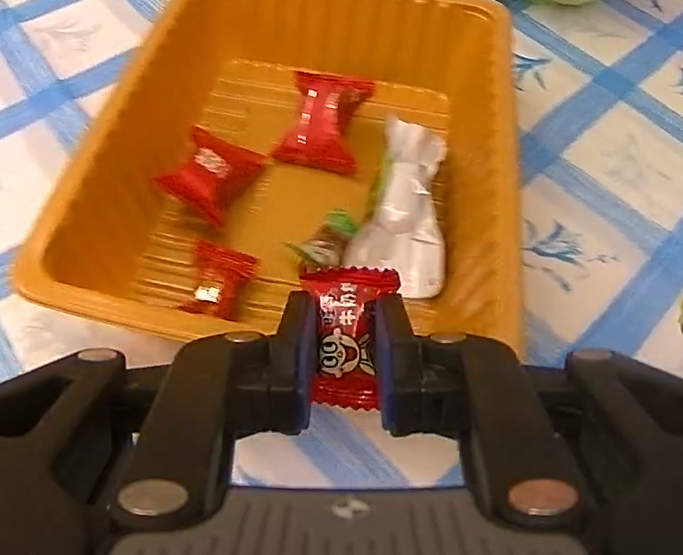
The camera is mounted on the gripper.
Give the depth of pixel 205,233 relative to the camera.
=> The depth is 35.7 cm.
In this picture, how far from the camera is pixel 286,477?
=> It's 28.8 cm away.
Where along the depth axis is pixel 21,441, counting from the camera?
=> 7.2 cm or so.
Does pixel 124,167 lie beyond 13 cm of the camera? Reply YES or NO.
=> YES
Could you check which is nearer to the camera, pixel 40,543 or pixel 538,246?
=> Pixel 40,543, I think.
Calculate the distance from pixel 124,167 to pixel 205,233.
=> I'd say 5.8 cm.
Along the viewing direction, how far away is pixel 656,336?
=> It's roughly 33.6 cm from the lens.
